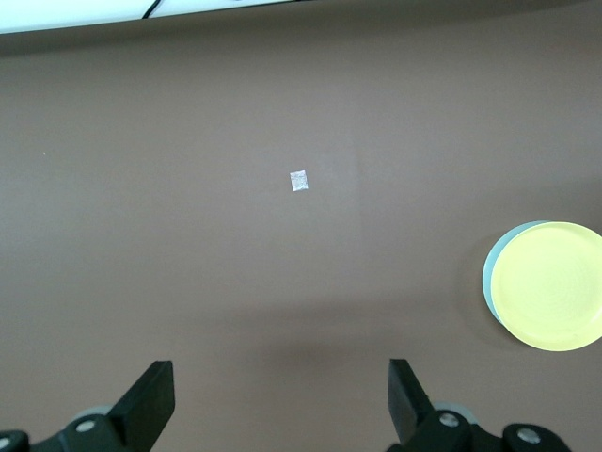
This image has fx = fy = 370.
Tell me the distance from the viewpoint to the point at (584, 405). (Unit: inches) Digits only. 21.4
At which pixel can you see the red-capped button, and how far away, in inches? Not in frame.
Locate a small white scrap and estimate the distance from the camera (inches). (297, 182), 22.2 inches
